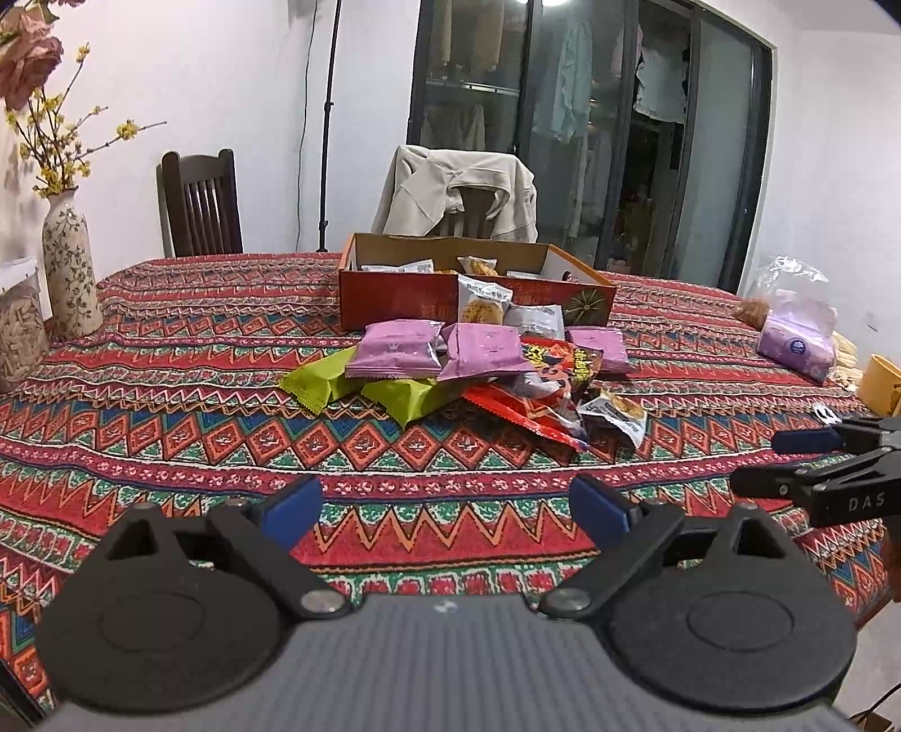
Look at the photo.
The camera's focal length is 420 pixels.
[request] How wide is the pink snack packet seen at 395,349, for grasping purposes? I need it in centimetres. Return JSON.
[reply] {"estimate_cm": 6.2}
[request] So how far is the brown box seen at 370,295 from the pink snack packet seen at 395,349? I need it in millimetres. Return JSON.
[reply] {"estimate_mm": 124}
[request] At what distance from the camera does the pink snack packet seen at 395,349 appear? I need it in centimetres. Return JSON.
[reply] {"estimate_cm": 33.1}
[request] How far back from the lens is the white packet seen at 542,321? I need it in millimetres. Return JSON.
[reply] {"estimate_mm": 437}
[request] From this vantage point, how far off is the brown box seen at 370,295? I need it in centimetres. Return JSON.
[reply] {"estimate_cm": 43.0}
